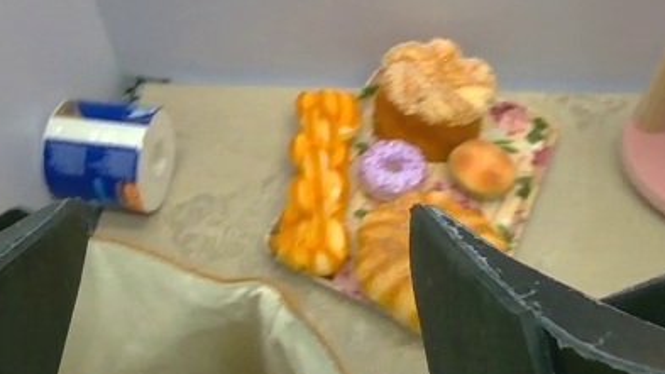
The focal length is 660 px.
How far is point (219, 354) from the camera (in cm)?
33.7
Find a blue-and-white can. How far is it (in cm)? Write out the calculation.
Pixel: (110, 154)
Opposite edges: (41, 141), (174, 163)
Apparent span = sqrt((174 - 41)^2 + (163 - 141)^2) = 135 px
Physical span: about 13.8 cm
Depth = focal length * physical span / apparent span = 660 * 13.8 / 135 = 67.5 cm
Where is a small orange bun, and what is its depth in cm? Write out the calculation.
Pixel: (483, 168)
Opposite edges: (457, 146), (505, 194)
Apparent span = sqrt((505 - 457)^2 + (194 - 146)^2) = 68 px
Physical span: about 6.5 cm
Depth = focal length * physical span / apparent span = 660 * 6.5 / 68 = 63.1 cm
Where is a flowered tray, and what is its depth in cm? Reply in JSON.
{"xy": [525, 139], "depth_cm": 71.5}
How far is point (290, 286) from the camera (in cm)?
61.3
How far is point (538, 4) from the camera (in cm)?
70.0
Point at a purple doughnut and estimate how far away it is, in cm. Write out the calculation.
Pixel: (390, 168)
Opposite edges: (361, 181), (422, 153)
Apparent span = sqrt((422 - 361)^2 + (181 - 153)^2) = 67 px
Physical span: about 6.9 cm
Depth = focal length * physical span / apparent span = 660 * 6.9 / 67 = 68.0 cm
